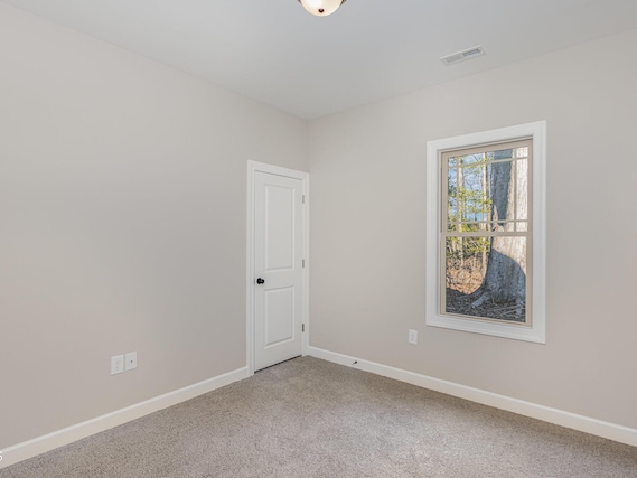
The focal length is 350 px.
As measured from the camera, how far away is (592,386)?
240 cm

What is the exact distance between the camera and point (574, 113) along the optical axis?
2.47 meters

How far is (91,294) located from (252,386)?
61.8 inches

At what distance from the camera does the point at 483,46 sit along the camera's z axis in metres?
2.51

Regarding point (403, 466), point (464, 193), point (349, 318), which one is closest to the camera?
point (403, 466)

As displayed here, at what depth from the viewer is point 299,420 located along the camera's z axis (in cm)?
261

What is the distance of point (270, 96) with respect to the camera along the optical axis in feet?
11.3

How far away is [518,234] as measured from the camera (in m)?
2.77

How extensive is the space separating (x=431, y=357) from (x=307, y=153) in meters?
2.58

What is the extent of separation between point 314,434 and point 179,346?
132 cm

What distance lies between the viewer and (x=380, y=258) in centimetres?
353

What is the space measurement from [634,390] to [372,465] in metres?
1.79

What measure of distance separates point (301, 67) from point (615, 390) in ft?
10.7

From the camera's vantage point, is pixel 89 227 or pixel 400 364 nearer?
pixel 89 227

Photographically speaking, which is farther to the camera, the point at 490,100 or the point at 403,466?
the point at 490,100

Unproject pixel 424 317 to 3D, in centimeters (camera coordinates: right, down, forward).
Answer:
(98, 72, 321)

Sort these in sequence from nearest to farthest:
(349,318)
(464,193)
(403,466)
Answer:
(403,466) < (464,193) < (349,318)

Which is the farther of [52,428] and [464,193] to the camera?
[464,193]

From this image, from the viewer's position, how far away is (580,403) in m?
2.44

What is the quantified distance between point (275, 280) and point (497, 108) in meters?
2.62

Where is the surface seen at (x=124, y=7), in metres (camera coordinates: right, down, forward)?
(-1.17, -1.40, 2.14)

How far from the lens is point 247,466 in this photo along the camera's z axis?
2077 mm

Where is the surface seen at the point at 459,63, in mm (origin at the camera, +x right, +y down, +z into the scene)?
(1113, -1386, 2744)
